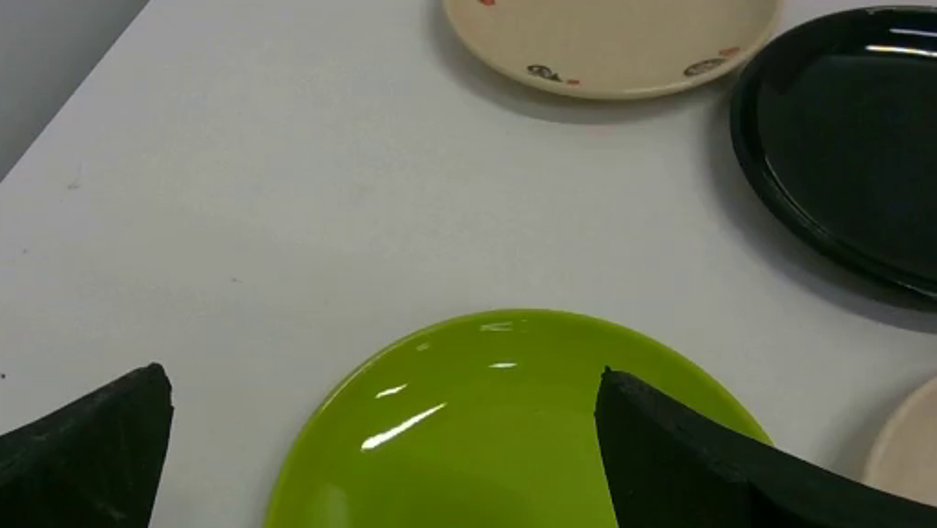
Would tapping the black plate at column 863, row 116 from the right move it closer to the middle of the image?
yes

Where, left or right, would the black plate at column 863, row 116 be in a left-right mirrored copy of the picture?
left

